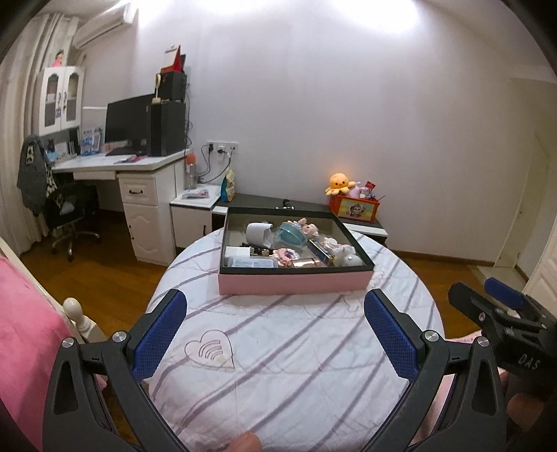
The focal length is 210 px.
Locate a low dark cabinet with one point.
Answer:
(306, 205)

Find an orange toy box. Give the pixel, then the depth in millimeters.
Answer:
(355, 209), 1380 millimeters

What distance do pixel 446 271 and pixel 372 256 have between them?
192.2 centimetres

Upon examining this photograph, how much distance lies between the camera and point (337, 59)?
1.09m

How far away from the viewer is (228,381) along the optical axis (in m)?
0.20

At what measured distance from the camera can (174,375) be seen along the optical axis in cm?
19.9

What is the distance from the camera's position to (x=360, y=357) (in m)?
0.25

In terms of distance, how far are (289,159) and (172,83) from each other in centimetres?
97.1

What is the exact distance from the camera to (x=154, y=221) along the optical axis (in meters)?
1.18

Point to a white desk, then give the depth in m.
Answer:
[139,163], 1.014 m

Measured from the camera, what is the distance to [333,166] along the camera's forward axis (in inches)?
57.84

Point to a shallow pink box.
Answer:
(294, 282)

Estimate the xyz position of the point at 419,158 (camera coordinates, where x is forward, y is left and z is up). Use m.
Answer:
(1.353, -1.163, 0.557)

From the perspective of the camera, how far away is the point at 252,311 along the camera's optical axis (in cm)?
31.4

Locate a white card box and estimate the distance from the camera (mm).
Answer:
(236, 252), 405 mm

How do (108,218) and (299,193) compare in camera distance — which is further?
(108,218)

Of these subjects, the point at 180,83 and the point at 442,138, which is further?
the point at 442,138

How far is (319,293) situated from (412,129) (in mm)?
1587

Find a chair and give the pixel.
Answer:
(66, 209)

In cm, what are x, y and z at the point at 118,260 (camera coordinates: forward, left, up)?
(129.5, 116.9, -24.4)

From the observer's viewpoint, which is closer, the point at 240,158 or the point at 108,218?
the point at 240,158

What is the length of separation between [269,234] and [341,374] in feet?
1.04

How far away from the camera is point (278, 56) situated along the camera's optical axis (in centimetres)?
112.0
